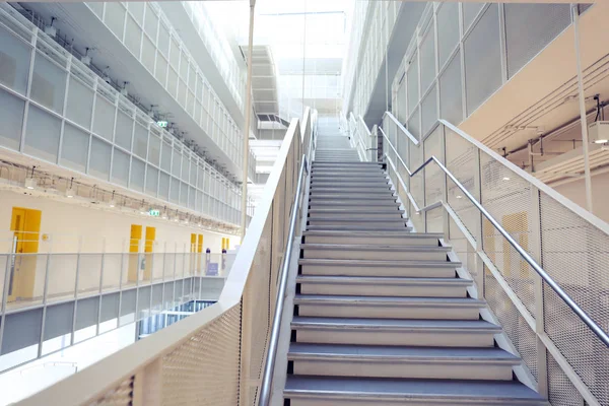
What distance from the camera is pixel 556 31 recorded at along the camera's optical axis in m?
2.85

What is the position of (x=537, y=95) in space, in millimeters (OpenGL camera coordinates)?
(2043, 939, -3699)

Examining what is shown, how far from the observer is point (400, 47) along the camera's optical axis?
935 centimetres

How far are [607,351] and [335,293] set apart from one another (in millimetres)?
2073

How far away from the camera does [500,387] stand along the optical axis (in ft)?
8.69

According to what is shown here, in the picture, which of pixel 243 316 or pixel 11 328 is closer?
pixel 243 316

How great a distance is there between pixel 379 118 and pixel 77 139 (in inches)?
369

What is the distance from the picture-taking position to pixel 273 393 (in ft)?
8.39

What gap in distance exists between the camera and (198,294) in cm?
1373

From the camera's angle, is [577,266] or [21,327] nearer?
[577,266]

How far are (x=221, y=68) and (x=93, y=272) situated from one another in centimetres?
1108

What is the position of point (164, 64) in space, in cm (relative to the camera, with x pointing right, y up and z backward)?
(-369, 366, -1114)

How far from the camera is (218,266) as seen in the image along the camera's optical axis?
14.5 meters

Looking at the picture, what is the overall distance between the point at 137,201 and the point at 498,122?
10159 millimetres

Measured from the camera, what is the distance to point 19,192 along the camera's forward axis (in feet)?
27.2

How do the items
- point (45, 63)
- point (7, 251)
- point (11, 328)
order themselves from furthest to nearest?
point (7, 251) → point (45, 63) → point (11, 328)

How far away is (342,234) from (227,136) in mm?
14978

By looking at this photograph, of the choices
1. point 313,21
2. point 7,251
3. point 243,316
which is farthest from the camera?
point 313,21

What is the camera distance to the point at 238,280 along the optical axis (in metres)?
1.76

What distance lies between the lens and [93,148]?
8.25 m

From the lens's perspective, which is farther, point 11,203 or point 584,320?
point 11,203

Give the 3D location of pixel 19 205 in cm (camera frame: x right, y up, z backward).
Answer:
(-566, -5, -839)

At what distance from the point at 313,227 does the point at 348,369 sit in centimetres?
250
